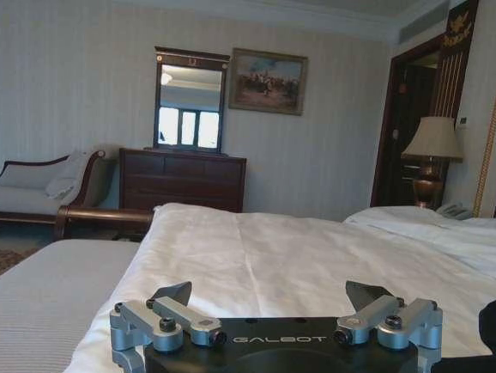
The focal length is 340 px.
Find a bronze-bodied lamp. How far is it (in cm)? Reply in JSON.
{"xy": [433, 145], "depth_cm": 245.0}
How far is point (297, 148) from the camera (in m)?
3.726
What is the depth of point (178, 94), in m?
3.419
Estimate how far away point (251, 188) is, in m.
3.725
